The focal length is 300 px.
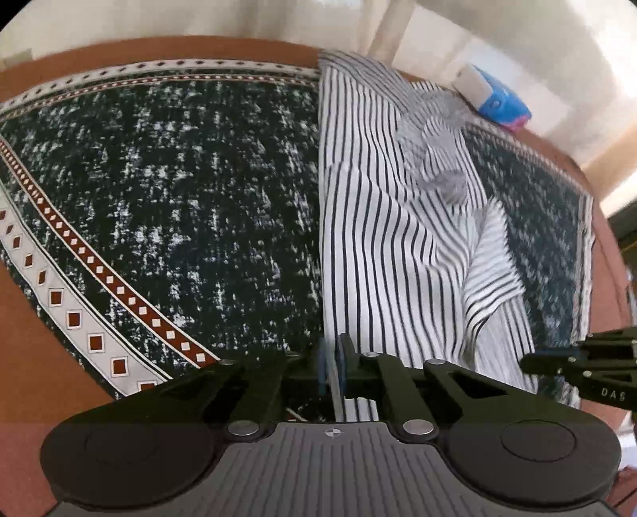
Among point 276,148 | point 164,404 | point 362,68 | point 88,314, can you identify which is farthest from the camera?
point 362,68

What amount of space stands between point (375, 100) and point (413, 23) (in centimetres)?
18.4

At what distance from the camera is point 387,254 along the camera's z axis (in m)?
0.199

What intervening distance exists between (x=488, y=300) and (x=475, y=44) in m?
0.408

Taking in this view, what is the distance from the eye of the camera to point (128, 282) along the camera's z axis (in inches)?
5.53

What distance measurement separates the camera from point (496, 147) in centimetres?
35.1

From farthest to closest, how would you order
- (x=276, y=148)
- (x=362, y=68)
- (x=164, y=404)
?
(x=362, y=68), (x=276, y=148), (x=164, y=404)

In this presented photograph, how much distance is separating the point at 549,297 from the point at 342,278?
0.249m

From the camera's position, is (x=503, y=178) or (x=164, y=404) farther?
(x=503, y=178)

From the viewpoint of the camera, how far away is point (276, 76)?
255mm

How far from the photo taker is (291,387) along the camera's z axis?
8.7 centimetres

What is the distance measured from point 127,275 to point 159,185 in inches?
2.58

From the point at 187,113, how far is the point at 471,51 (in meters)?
0.434

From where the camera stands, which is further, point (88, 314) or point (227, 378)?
point (88, 314)

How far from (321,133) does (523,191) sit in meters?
0.287

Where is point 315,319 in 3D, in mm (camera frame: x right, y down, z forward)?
(-7, 29, 172)

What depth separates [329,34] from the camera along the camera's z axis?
12.32 inches

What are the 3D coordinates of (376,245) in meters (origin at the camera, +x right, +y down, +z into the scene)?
(0.033, -0.016, 0.200)

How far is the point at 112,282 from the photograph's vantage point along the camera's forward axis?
0.136 m

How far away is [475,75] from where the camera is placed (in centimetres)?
36.2

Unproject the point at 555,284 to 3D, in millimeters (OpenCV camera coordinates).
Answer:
(268, 18, 274)

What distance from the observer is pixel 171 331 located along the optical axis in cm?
14.0

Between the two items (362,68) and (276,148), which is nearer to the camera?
(276,148)
